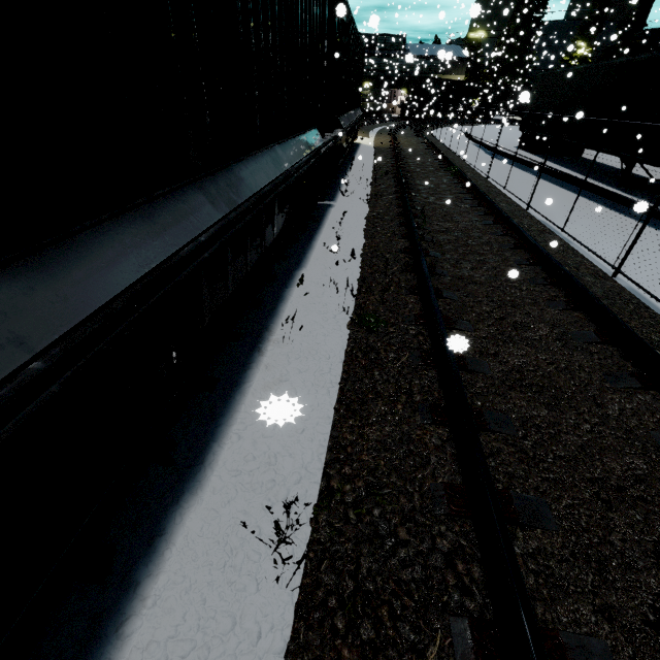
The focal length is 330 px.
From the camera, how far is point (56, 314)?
3.76 feet

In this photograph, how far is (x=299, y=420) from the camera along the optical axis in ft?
9.11

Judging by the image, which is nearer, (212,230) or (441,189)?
(212,230)

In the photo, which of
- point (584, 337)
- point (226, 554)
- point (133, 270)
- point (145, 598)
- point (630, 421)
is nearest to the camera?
point (133, 270)

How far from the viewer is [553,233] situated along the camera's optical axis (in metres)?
7.29

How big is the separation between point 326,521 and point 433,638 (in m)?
0.80

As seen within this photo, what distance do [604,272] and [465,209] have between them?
3.48 meters

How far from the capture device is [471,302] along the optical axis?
4430 millimetres

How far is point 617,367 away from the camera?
343 centimetres

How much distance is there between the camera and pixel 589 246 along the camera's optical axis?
22.4 ft

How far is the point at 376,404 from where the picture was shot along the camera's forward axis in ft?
9.64

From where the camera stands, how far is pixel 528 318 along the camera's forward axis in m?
4.18

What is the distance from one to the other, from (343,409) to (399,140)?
2209 centimetres

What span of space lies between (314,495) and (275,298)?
8.24 feet

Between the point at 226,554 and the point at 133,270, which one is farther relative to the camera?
the point at 226,554

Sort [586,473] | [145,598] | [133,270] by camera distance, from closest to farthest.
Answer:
[133,270] < [145,598] < [586,473]

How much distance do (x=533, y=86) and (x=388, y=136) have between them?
8508mm

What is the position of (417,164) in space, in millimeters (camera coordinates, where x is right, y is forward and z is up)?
(3575, 13539, 6791)

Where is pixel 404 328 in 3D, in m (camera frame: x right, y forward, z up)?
(0.87, 3.84, 0.02)

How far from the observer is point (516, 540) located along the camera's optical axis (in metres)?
2.03

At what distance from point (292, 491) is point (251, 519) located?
31cm

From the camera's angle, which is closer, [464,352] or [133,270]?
[133,270]

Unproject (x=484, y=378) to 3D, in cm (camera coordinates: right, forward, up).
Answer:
(150, 321, -48)
